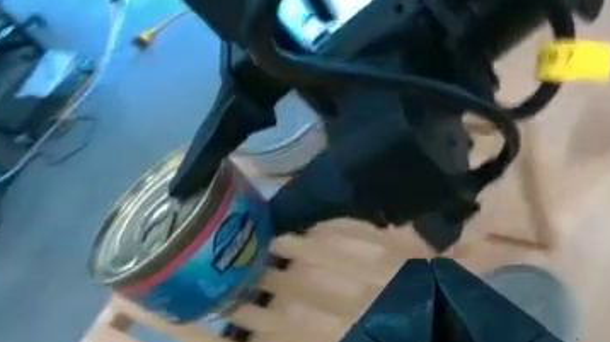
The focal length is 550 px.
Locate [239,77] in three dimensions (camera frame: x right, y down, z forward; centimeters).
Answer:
(-2.5, -3.7, 22.2)

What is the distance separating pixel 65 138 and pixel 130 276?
8.883ft

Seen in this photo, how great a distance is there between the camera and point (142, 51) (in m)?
2.934

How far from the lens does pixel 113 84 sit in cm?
286.4

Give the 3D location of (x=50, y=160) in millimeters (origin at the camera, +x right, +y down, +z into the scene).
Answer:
(-1162, -44, 2669)

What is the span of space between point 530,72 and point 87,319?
172.6 centimetres

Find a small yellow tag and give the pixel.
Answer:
(575, 58)

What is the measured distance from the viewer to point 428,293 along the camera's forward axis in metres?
0.085

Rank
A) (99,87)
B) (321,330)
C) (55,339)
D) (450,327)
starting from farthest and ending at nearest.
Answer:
(99,87) → (55,339) → (321,330) → (450,327)

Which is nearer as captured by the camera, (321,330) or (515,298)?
(515,298)

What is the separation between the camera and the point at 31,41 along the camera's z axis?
11.048ft

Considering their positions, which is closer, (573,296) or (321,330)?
(573,296)

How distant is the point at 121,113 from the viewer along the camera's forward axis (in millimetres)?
2652

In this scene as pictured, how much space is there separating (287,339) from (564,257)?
0.870 ft

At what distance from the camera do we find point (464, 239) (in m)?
0.509

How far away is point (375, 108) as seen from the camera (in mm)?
195

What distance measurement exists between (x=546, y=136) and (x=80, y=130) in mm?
2536

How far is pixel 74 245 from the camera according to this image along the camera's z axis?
2189 mm
